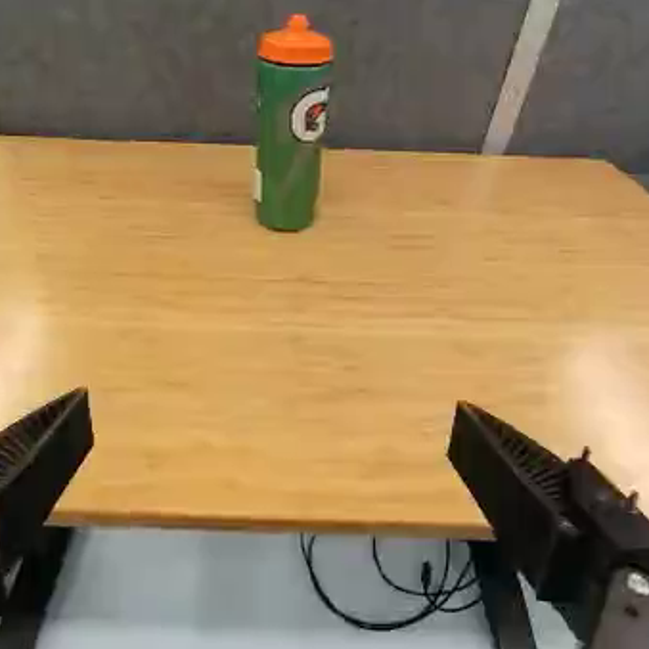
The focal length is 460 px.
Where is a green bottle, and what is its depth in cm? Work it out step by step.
Position in the image: (297, 56)
Edge pixels: (283, 230), (298, 15)
Span in the image = √((298 - 283)² + (230 - 15)²) = 216 px
Physical span ≈ 21.6 cm
Depth = focal length · physical span / span in the image = 460 · 21.6 / 216 = 46.0 cm
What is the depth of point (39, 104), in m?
0.728
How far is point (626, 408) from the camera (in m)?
0.360
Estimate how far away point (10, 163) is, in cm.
66.0
